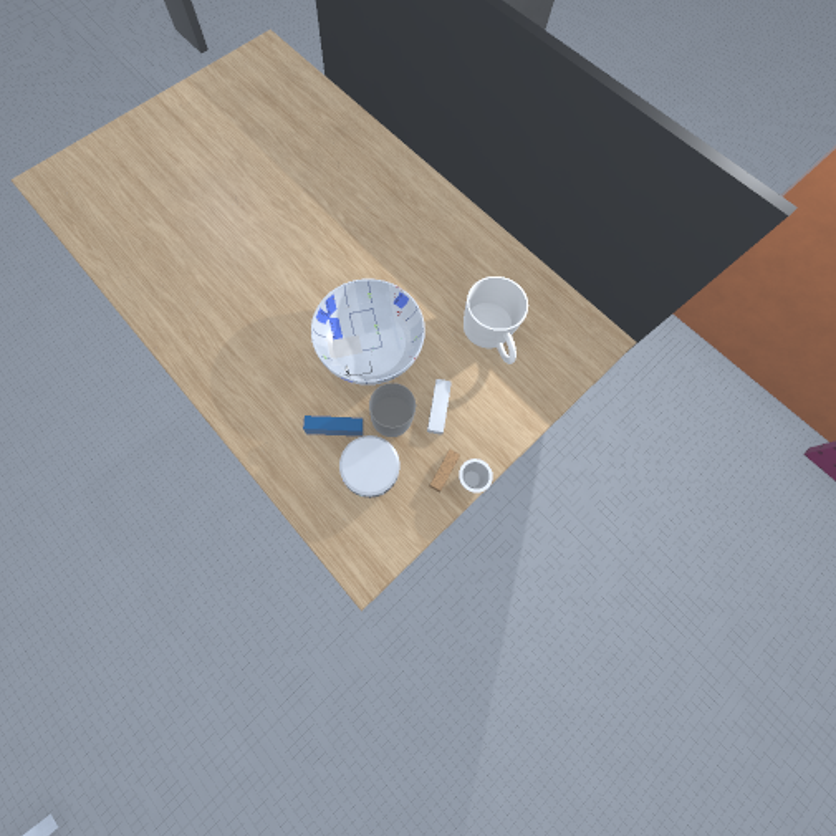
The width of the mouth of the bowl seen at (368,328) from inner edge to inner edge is 16.6 centimetres.
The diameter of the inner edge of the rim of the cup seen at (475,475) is 3.8 centimetres.
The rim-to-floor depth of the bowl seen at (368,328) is 4.8 centimetres.
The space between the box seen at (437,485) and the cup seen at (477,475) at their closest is 1.1 centimetres.
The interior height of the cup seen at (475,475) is 3.1 centimetres.
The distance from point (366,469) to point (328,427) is 8.2 centimetres.
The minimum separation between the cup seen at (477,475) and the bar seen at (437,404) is 5.7 centimetres.
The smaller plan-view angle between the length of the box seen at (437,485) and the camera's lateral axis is 61°.
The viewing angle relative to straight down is 16°.
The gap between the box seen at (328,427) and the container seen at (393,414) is 1.1 centimetres.
